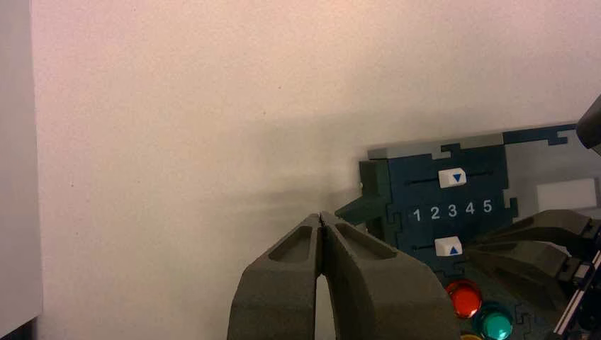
- If you measured straight from the spot at (298, 17) to the white table at pixel (176, 142) with a ruler, what would you get (cm)?
- 19.2 centimeters
- Depth reading at the spot at (117, 323) (cm)?
- 34.2 centimeters
- How far is the spot at (117, 323) located from the spot at (55, 106) (cm)?
- 25.3 centimeters
- What is the depth value of the spot at (298, 17) (cm)?
- 33.7 centimeters
- How far back from the lens is the white table at pixel (176, 142) (cm)?
- 33.9 centimeters
- Between the spot at (373, 101) and the spot at (543, 269), what's closest to the camera?
- the spot at (543, 269)
